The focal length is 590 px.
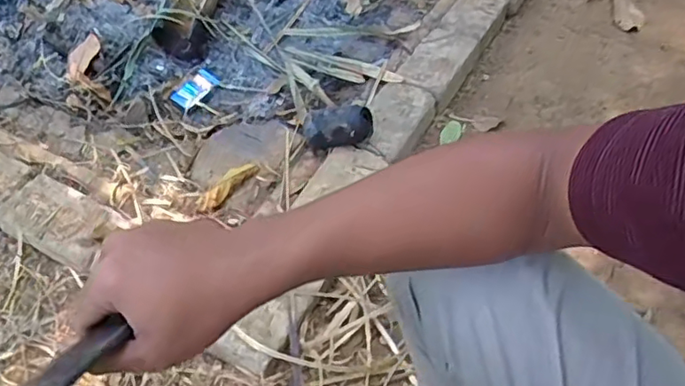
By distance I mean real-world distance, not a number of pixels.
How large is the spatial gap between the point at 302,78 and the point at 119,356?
968 mm

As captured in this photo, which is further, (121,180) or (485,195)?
(121,180)

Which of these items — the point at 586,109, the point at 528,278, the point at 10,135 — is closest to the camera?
the point at 528,278

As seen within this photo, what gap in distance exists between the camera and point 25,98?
115.0cm

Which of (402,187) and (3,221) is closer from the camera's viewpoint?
(402,187)

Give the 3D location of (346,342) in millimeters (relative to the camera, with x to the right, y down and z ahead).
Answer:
(5, 205, 814)

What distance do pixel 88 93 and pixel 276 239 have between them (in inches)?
40.93

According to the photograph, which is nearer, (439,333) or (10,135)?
(439,333)

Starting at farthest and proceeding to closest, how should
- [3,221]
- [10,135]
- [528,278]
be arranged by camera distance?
1. [10,135]
2. [3,221]
3. [528,278]

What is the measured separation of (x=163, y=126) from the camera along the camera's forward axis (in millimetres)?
1140

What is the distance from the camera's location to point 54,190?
3.111 feet

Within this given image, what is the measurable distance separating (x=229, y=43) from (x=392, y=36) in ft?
1.194

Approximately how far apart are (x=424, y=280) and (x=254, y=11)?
1098mm

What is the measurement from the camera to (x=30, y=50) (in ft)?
4.583

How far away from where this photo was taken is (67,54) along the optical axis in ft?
4.288

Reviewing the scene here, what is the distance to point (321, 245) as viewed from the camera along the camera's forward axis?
1.195 ft

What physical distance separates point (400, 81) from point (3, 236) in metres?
0.761

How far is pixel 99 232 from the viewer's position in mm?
872

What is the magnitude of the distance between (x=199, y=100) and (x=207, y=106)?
2.3 cm

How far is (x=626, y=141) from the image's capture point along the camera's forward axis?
333 mm

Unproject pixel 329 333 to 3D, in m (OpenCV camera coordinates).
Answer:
(-0.020, 0.193, 0.816)

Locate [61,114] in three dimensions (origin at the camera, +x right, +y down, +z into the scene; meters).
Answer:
(-0.564, -0.158, 1.139)

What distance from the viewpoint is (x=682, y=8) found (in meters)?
1.442
